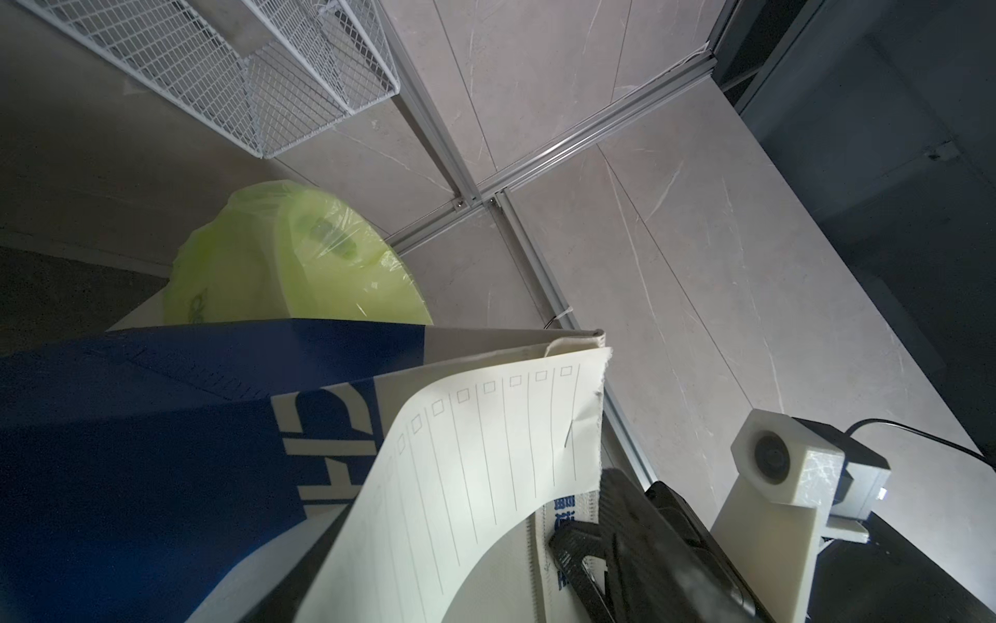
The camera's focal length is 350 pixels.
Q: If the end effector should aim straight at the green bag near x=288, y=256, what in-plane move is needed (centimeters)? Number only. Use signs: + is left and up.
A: [+13.4, +0.9]
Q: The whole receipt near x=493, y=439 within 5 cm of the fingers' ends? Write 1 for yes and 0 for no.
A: 1
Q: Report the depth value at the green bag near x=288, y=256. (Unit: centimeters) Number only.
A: 22.4
